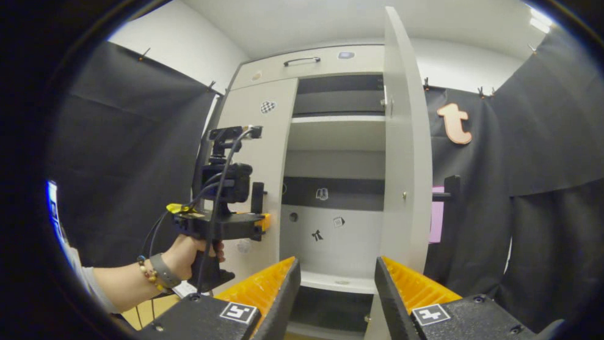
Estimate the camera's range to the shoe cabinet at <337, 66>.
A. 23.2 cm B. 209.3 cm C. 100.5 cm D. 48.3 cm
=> D
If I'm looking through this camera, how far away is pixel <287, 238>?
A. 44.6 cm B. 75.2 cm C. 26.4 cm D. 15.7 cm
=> B
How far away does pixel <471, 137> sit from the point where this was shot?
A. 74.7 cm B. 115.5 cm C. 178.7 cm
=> A
